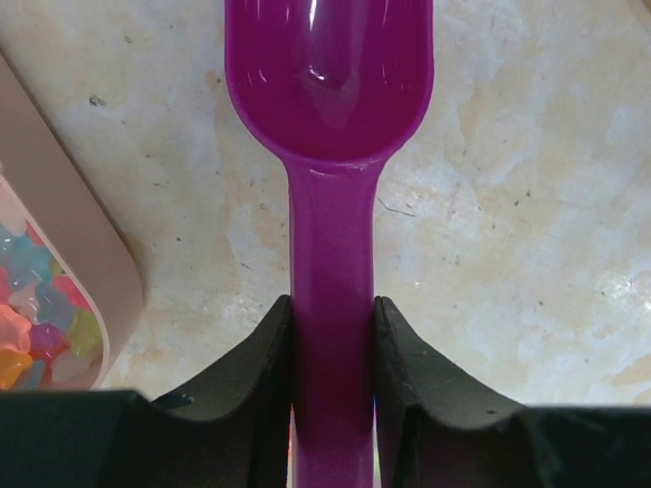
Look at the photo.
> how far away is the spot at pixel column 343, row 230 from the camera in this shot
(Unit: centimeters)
Around 12.6 cm
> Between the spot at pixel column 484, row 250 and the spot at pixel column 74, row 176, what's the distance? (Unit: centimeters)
Around 16.1 cm
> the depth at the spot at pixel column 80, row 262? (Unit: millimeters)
Around 162 mm
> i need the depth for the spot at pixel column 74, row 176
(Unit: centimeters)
Around 17.8 cm
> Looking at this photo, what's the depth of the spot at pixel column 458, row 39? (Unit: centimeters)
Around 16.8 cm
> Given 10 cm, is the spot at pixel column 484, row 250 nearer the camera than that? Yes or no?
No
